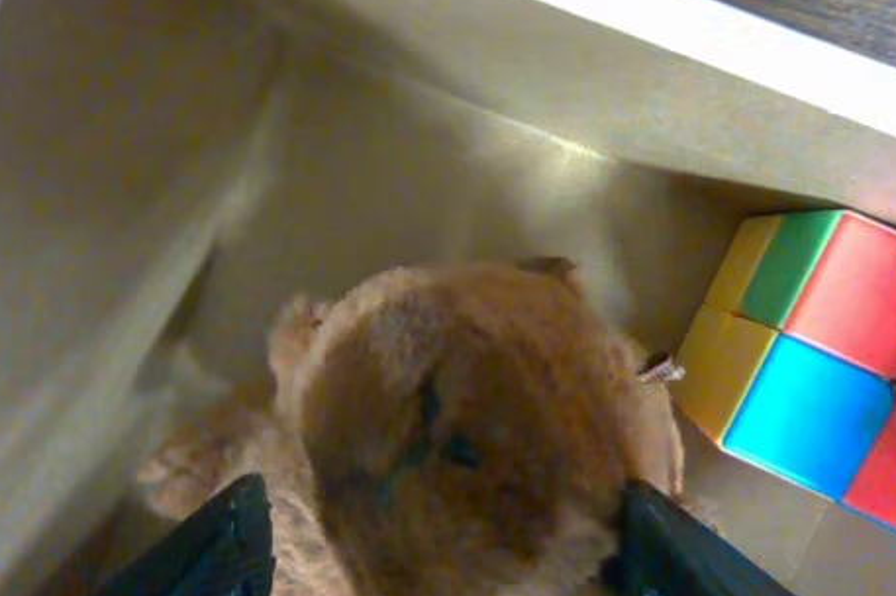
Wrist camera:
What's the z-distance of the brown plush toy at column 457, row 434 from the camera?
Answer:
roughly 9.4 centimetres
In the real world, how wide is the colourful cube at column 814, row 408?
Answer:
roughly 2.4 centimetres
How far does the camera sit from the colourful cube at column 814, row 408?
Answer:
roughly 11.7 centimetres
